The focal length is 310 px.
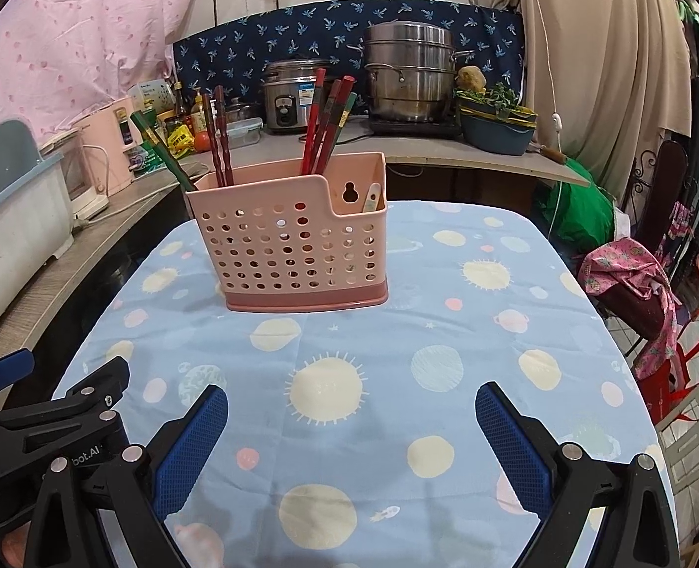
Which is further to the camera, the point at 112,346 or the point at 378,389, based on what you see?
the point at 112,346

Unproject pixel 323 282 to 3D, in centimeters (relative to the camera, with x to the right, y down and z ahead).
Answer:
(-2.6, -0.2, 30.7)

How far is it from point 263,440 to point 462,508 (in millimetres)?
160

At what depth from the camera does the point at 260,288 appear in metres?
0.315

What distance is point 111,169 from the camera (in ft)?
1.874

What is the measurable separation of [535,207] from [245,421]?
1.028 metres

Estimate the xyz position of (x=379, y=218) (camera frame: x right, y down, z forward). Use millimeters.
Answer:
(26, -58, 268)

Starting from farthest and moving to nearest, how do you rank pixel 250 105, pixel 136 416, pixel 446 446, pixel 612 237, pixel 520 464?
pixel 250 105, pixel 612 237, pixel 136 416, pixel 446 446, pixel 520 464

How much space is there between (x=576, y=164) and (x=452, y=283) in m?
1.069

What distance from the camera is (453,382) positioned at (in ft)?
0.791

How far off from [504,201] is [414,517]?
0.891 meters

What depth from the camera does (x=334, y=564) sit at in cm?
13.6

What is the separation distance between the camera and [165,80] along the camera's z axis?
0.949 metres

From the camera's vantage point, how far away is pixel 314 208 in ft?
0.841

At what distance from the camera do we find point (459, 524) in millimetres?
150

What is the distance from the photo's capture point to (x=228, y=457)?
200 mm

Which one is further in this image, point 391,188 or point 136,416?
point 391,188

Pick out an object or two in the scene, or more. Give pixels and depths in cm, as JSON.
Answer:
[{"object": "rice cooker", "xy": [296, 97], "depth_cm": 82.3}, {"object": "pale spoon handle", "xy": [371, 199], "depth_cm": 30.6}]
